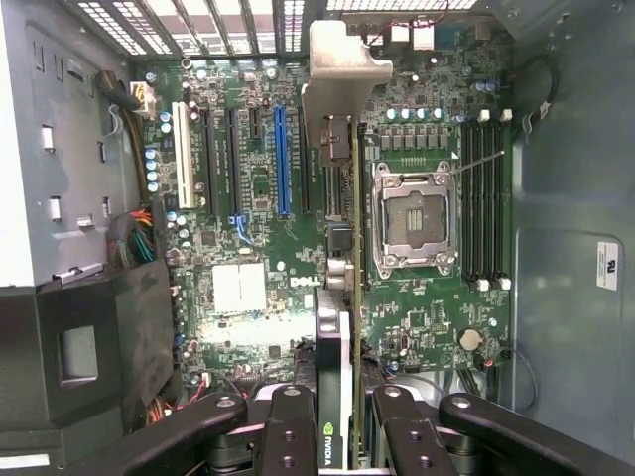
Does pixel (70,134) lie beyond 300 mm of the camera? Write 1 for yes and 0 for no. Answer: 0
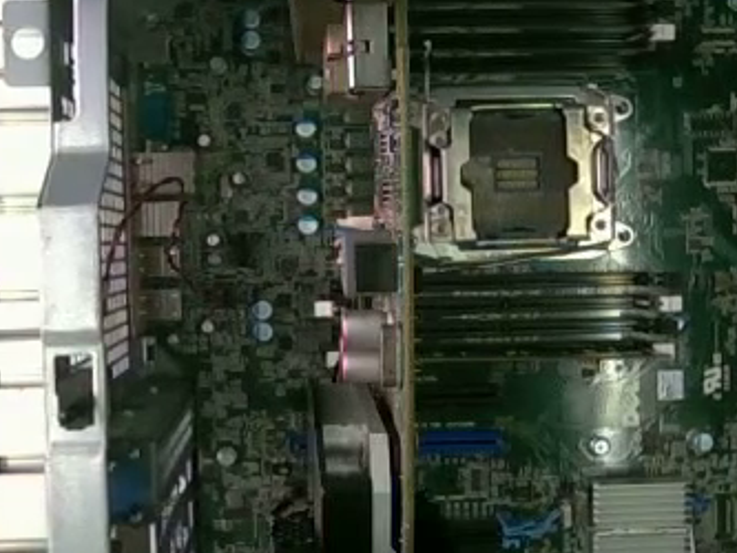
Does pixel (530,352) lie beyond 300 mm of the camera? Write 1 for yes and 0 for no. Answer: 1
